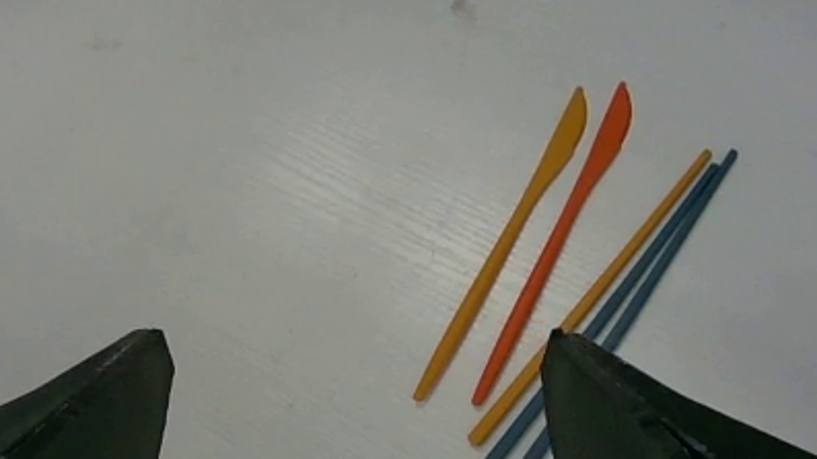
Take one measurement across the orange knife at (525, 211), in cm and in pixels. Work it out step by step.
Actual size ≈ 18.0 cm
Edge pixels: (424, 400), (586, 99)
Apparent size = √((586 - 424)² + (400 - 99)²) = 342 px
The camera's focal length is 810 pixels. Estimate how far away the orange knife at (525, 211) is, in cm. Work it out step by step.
Depth = focal length · actual size / apparent size = 810 · 18.0 / 342 = 42.6 cm
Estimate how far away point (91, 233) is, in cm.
47.4
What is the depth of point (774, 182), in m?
0.393
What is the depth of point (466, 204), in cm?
42.6
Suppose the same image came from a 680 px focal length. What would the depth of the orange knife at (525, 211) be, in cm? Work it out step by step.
Depth = focal length · actual size / apparent size = 680 · 18.0 / 342 = 35.8 cm
